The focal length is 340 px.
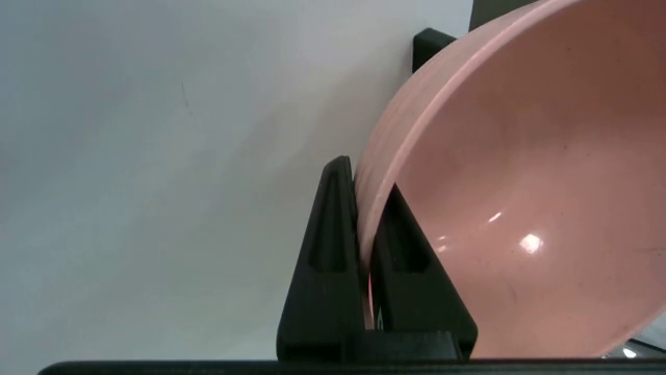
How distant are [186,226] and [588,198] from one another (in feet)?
0.58

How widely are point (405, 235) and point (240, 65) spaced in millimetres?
76

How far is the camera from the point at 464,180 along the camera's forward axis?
0.523ft

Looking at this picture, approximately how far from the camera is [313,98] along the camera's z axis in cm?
13.7

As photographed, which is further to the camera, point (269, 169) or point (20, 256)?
point (269, 169)

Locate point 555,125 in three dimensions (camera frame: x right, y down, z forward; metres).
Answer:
(0.099, -0.029, 0.147)

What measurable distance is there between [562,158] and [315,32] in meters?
0.12

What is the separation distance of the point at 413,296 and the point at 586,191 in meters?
0.13

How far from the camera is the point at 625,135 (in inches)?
5.37

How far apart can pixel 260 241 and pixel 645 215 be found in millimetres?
169

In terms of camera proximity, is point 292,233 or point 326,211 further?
point 292,233

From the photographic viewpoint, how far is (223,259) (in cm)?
15.7

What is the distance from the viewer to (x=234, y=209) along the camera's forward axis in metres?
0.14

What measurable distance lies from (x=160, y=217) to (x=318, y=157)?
71 mm

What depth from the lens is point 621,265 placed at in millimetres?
144

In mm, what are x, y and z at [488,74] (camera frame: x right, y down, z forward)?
(62, -46, 131)

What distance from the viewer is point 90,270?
0.12 metres

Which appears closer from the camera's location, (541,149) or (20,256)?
(20,256)

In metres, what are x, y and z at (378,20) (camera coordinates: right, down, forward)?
(0.019, -0.068, 0.135)

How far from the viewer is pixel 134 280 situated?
13.3 centimetres

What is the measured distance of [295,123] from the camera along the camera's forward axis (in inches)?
5.47
